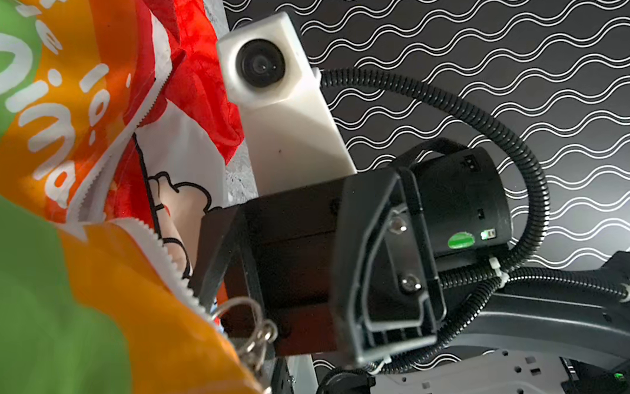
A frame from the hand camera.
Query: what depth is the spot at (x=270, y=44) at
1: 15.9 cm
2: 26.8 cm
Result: 1
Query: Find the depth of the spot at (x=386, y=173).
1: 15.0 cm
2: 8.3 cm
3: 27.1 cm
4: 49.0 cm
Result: 1
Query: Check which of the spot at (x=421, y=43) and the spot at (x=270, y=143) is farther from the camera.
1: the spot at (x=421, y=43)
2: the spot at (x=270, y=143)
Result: 1
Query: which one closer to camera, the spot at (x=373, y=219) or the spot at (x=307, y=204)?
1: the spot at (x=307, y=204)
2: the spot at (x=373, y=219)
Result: 2
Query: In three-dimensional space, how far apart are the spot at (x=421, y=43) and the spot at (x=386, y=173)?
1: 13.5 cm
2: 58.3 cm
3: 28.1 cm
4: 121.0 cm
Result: 2
